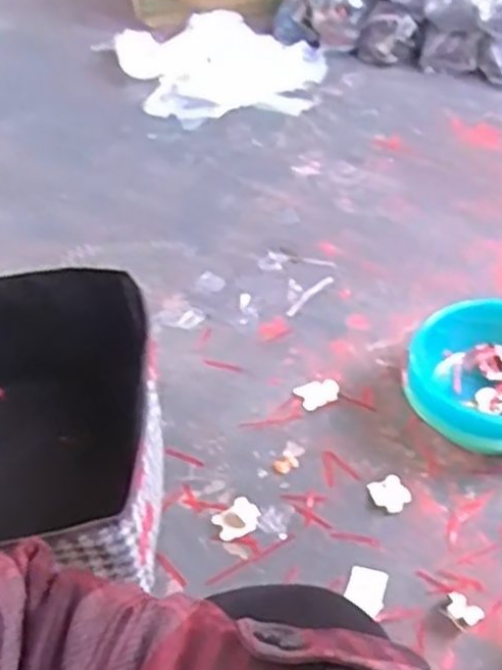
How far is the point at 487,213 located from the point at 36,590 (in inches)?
48.21

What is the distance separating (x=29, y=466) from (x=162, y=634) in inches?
33.57

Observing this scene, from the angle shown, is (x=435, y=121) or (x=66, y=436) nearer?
(x=66, y=436)

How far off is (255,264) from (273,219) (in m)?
0.12

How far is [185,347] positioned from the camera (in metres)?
1.23

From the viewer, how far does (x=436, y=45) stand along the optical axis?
1731 millimetres

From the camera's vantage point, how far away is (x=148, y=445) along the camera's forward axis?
0.84m

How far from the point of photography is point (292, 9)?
1875 millimetres

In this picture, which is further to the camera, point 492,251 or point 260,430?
point 492,251

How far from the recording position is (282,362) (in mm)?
1161

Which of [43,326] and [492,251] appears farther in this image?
[492,251]

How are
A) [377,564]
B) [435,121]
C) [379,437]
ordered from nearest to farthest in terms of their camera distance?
[377,564], [379,437], [435,121]

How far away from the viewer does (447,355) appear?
3.543 feet

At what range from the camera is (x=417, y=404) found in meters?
1.01

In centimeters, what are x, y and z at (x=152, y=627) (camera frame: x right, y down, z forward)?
(-3.7, 10.9, 28.8)

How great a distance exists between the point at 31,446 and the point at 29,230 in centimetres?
54.2

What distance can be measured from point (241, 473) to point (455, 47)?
1128 mm

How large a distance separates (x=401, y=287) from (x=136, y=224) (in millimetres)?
577

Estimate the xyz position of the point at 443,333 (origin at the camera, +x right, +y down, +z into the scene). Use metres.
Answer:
(0.260, -0.001, 1.068)

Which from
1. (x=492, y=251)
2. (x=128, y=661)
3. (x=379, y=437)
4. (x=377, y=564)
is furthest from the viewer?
(x=492, y=251)

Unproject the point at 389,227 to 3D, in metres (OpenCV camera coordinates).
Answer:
(0.238, -0.181, 1.389)

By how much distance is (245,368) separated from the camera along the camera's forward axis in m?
1.17

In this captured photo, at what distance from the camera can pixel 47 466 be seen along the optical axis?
1091 mm
